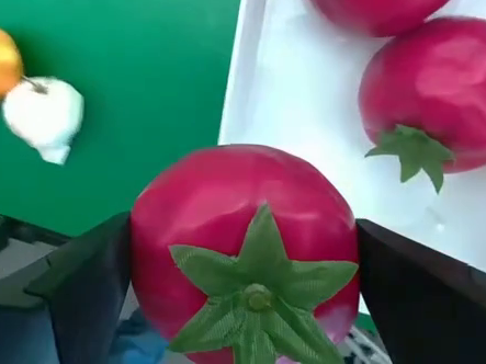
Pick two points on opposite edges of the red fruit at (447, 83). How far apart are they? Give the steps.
Real size ≈ 6.6 cm
Opposite edges: (447, 18), (447, 171)
Size in the image = 171 − 18 = 153 px
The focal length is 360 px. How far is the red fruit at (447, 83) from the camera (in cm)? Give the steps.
Distance from the camera = focal length × real size / size in the image = 360 × 6.6 / 153 = 15.5 cm
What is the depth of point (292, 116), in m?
0.219
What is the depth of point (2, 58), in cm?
21.1
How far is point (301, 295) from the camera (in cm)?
8.2
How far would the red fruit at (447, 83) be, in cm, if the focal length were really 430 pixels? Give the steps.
Distance from the camera = focal length × real size / size in the image = 430 × 6.6 / 153 = 18.5 cm
